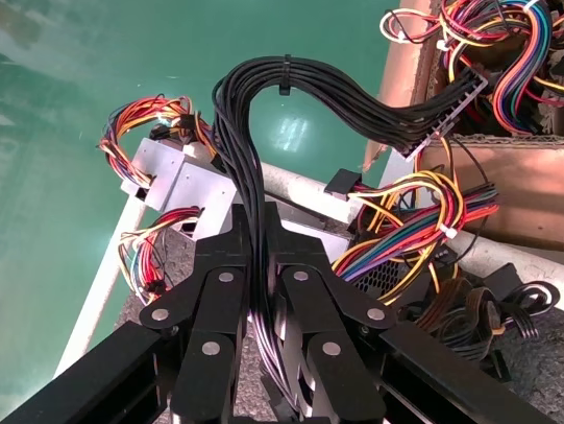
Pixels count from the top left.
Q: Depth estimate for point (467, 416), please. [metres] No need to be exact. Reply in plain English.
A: 0.1 m, roughly.
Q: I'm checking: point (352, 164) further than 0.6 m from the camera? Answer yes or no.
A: Yes.
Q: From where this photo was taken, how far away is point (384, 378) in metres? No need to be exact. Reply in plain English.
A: Depth: 0.1 m.
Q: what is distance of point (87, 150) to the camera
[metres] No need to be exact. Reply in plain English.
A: 2.5 m from the camera.
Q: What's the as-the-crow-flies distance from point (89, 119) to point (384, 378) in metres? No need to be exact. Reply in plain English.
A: roughly 2.7 m
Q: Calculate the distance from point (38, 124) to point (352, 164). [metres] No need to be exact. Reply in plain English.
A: 2.3 m
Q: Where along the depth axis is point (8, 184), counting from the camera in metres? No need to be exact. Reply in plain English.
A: Looks like 2.9 m.
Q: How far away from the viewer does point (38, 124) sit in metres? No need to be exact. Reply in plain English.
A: 2.8 m from the camera.
